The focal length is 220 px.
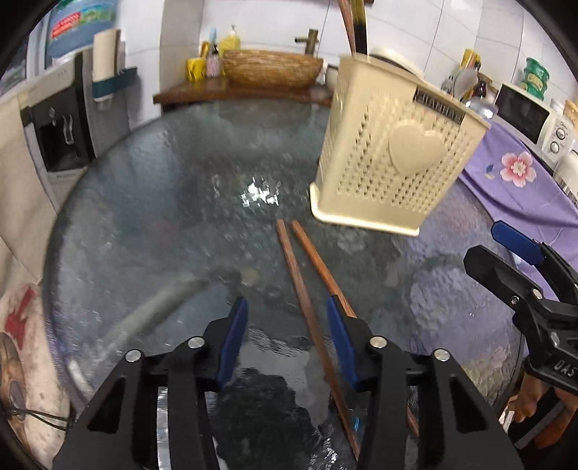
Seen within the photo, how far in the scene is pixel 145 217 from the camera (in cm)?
18.8

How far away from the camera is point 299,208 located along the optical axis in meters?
0.228

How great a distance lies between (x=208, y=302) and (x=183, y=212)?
3.96 inches

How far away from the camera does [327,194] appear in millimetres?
198

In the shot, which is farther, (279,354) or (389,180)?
(389,180)

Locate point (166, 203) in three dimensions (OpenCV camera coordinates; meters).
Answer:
(-0.128, -0.042, 0.204)

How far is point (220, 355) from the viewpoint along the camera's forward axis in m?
0.071

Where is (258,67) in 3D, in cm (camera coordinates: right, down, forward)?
(-9.6, -55.8, 53.9)

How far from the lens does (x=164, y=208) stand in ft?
0.654

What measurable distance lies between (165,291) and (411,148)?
8.76 inches

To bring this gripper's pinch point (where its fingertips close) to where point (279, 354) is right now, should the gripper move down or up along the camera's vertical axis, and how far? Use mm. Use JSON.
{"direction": "down", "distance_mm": 38}

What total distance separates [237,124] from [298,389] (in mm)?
411

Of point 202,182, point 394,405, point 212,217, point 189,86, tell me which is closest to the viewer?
point 394,405

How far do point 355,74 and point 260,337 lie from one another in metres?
0.189

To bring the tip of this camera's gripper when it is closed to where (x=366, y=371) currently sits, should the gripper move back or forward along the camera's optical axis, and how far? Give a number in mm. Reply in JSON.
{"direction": "back", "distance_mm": 67}

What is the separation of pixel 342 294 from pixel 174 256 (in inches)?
5.50

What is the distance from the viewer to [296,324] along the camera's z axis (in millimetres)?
148

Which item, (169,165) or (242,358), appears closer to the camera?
(242,358)

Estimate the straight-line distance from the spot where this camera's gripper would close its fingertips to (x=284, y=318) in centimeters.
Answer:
2.6

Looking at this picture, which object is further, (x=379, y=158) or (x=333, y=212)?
(x=333, y=212)

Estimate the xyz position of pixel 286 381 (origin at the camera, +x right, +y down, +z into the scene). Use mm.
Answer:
(-1, 87, 121)

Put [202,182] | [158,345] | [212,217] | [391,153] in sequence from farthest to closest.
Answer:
[202,182]
[212,217]
[391,153]
[158,345]

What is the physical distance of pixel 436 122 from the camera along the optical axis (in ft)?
0.412

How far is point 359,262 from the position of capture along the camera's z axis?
193mm

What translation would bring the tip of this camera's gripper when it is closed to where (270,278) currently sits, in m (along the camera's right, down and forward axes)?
(-0.014, -0.008, 0.039)

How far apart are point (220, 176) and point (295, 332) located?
0.194 metres

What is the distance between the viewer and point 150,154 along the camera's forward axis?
0.266 m
